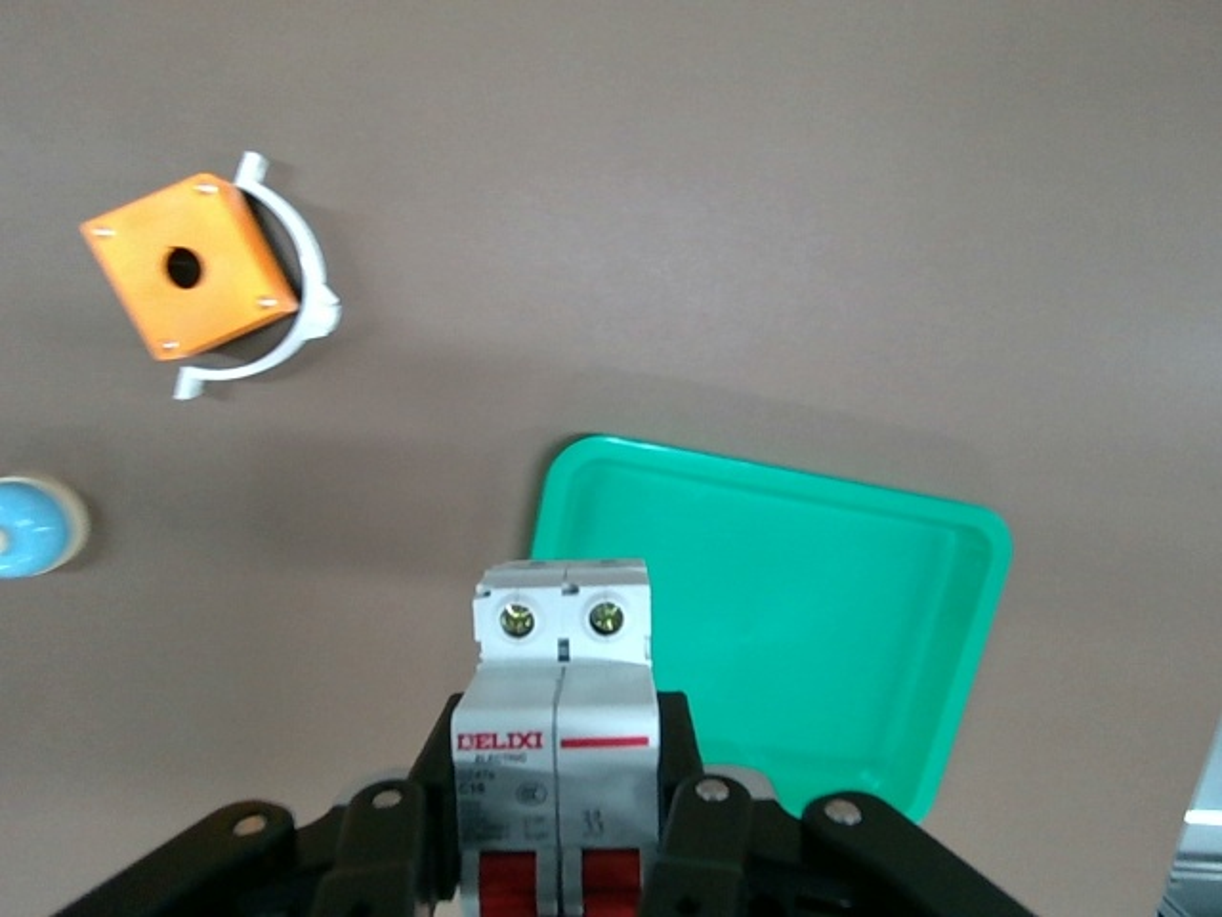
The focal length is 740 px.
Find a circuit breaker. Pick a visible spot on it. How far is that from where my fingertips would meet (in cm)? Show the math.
Where the fingertips would meet: pixel (566, 730), depth ≈ 16.4 cm
Circuit breaker: pixel (566, 728), depth ≈ 12.8 cm
Ahead = object depth − fingertip depth = 12.8 − 16.4 = -3.6 cm
Right of the fingertips ≈ 0.2 cm
Down from the fingertips ≈ -1.3 cm
Straight-line distance = √(ahead² + right² + down²) = √((-3.6)² + 0.2² + (-1.3)²) = 3.8 cm
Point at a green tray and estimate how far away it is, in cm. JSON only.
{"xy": [802, 614], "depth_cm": 54.1}
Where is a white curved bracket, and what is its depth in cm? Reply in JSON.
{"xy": [308, 327], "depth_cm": 44.6}
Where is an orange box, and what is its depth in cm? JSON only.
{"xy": [188, 264], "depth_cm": 39.3}
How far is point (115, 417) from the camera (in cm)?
45.9
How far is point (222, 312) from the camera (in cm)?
39.5
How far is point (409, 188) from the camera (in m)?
0.452
